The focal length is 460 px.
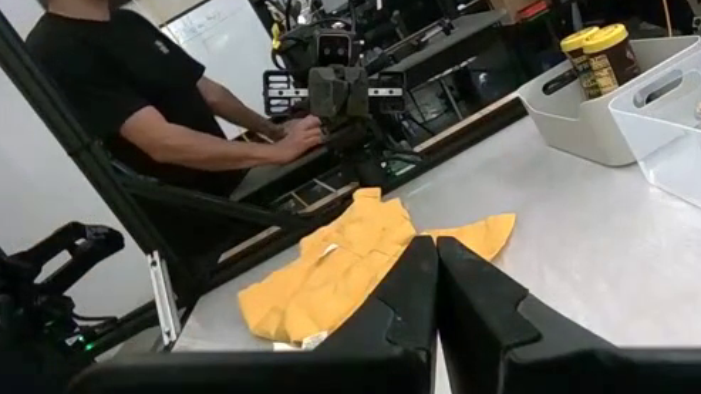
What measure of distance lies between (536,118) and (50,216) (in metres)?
2.230

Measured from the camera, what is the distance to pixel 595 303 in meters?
0.323

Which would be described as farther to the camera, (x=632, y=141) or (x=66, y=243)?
(x=66, y=243)

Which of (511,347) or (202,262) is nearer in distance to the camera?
(511,347)

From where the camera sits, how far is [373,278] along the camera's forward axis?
0.521 meters

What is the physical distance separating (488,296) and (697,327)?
272mm

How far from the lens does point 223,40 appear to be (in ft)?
9.401

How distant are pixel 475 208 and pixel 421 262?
1.608ft

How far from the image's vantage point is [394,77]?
0.619m

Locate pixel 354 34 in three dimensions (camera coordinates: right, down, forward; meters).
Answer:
(0.006, -0.211, 0.595)

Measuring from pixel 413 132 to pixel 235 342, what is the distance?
48.1 cm

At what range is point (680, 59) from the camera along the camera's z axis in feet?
1.342

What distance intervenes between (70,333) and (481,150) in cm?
73.1

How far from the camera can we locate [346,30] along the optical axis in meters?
0.600

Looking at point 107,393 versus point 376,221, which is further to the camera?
point 376,221

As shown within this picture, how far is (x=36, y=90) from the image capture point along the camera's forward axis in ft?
2.248

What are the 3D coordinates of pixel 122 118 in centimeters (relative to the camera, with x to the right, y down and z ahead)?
(-39.1, -13.6, 83.1)

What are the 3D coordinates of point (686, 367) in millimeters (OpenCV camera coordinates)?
(26, 13, 33)

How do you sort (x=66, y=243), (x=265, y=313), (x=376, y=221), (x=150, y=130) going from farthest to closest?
(x=150, y=130), (x=66, y=243), (x=376, y=221), (x=265, y=313)

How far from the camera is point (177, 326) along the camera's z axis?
0.732 m

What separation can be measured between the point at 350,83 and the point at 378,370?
54.7 centimetres

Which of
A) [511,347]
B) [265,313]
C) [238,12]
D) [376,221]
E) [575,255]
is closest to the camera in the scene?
[511,347]

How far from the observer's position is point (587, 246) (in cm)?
38.1
